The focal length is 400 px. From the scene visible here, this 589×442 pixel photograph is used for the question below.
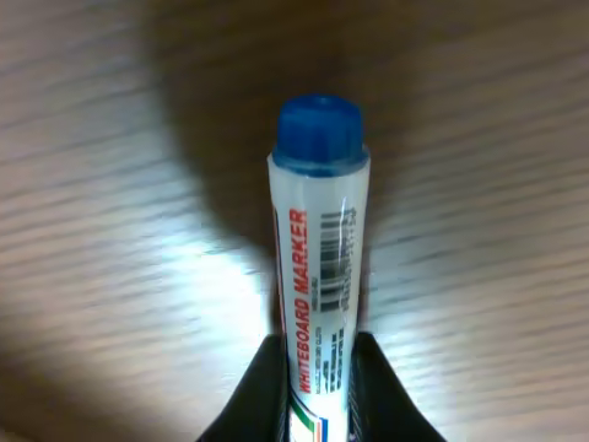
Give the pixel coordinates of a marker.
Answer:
[319,233]

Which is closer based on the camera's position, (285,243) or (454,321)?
(285,243)

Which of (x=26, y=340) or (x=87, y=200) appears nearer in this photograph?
(x=87, y=200)

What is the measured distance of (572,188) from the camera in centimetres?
7.4

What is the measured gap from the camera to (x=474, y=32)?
0.060 metres

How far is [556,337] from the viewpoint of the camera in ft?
0.322

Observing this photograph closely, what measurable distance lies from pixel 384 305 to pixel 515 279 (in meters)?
0.030

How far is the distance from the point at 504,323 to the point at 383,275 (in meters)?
0.036

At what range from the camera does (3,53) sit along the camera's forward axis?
0.210ft

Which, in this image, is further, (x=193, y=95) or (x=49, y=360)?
(x=49, y=360)

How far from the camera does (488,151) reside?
0.231ft

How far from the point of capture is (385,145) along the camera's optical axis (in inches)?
2.78

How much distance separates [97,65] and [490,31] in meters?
0.062

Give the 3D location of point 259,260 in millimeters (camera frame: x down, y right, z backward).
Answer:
(9, -7, -86)

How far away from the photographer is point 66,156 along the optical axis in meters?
0.074

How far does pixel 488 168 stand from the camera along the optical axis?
7.2 cm

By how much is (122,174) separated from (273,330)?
50 mm

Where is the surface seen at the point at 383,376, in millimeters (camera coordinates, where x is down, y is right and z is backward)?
(27, 16, -70)
